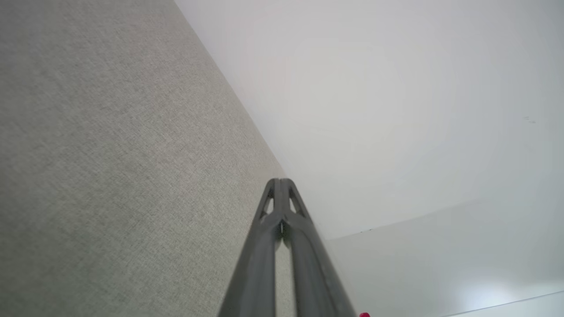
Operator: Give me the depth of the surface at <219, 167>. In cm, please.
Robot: 26.6 cm
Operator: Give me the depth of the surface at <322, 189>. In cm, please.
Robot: 76.6 cm
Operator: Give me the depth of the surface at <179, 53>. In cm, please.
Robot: 29.9 cm
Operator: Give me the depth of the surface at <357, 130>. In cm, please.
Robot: 64.2 cm
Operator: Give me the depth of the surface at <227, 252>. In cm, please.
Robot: 22.2 cm
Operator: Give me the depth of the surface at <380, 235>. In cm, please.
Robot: 86.5 cm
